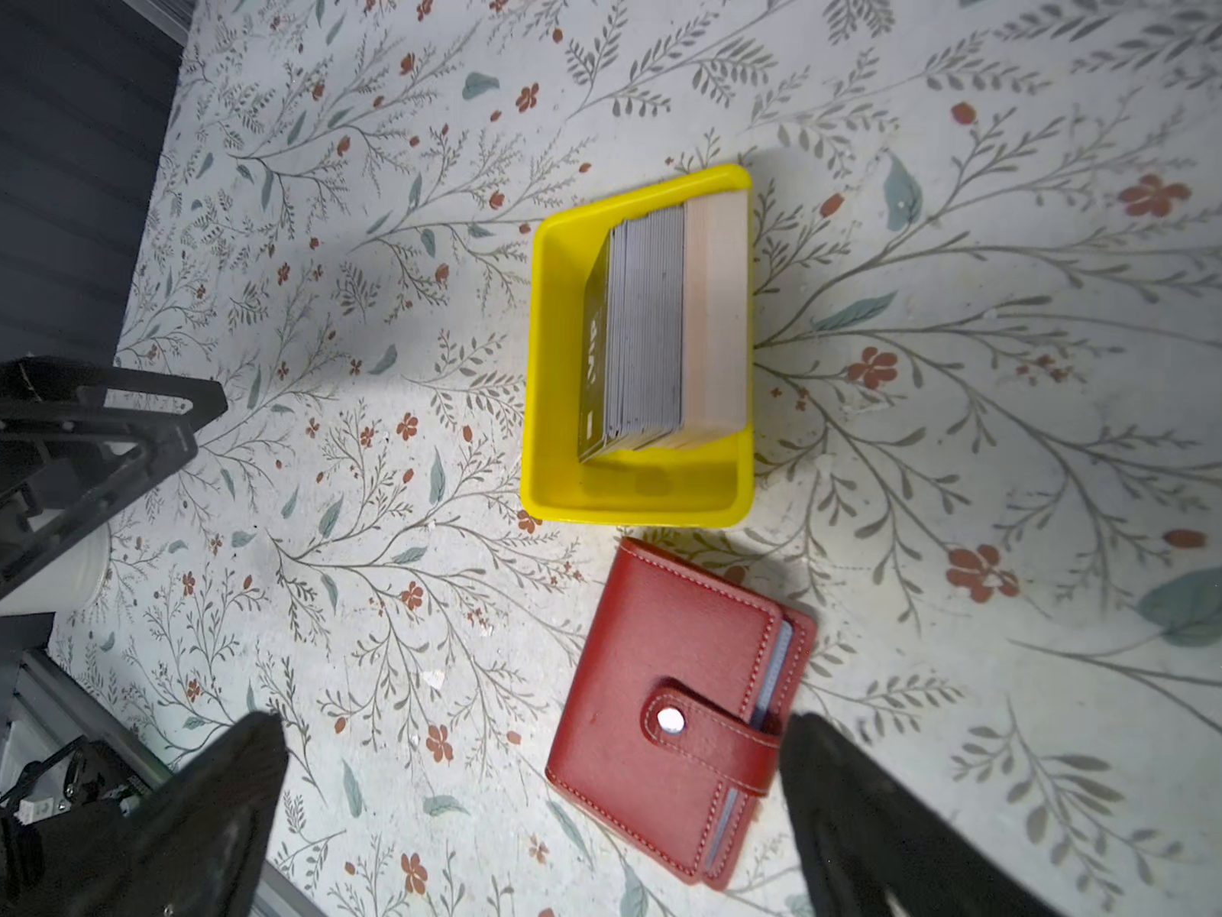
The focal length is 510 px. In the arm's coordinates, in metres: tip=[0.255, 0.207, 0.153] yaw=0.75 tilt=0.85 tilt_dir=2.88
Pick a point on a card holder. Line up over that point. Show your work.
Card holder: at (664, 753)
Spot straight below the gripper: (694, 652)
Error right in the picture ≈ -0.015 m
Error up in the picture ≈ -0.037 m
Picture right, in the arm's axes = (cos(yaw), sin(yaw)) = (cos(0.75), sin(0.75)) = (0.732, 0.682)
Picture up, in the arm's axes = (-sin(yaw), cos(yaw)) = (-0.682, 0.732)
Move = error right · picture right + error up · picture up = -0.015 · (0.732, 0.682) + (-0.037) · (-0.682, 0.732) = (0.014, -0.037) m
New position = tip + move = (0.255, 0.207) + (0.014, -0.037) = (0.269, 0.170) m
Length of the move = √(0.014² + (-0.037)²) = 0.040 m
Already lined up (within 0.02 m)? 0.040 ≥ 0.02, so no
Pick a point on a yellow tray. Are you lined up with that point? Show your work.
Yellow tray: at (648, 485)
Spot straight below the gripper: (694, 652)
Error right in the picture ≈ -0.019 m
Error up in the picture ≈ 0.064 m
Picture right, in the arm's axes = (cos(yaw), sin(yaw)) = (cos(0.75), sin(0.75)) = (0.732, 0.682)
Picture up, in the arm's axes = (-sin(yaw), cos(yaw)) = (-0.682, 0.732)
Move = error right · picture right + error up · picture up = -0.019 · (0.732, 0.682) + 0.064 · (-0.682, 0.732) = (-0.058, 0.034) m
New position = tip + move = (0.255, 0.207) + (-0.058, 0.034) = (0.197, 0.241) m
Length of the move = √((-0.058)² + 0.034²) = 0.067 m
Lined up (within 0.02 m)? 0.067 ≥ 0.02, so no
